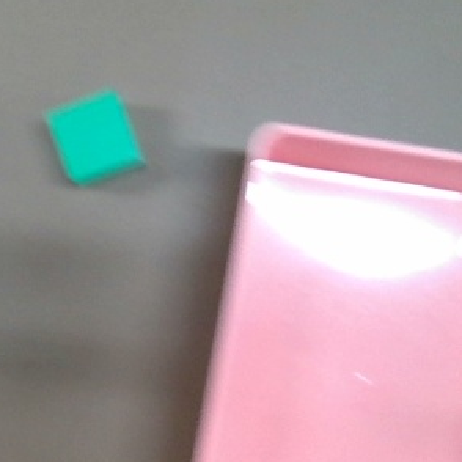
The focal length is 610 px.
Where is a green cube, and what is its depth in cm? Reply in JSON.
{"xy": [90, 128], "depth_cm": 39.7}
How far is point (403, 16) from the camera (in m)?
0.42
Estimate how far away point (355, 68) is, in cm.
42.6
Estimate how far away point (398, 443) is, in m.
0.46
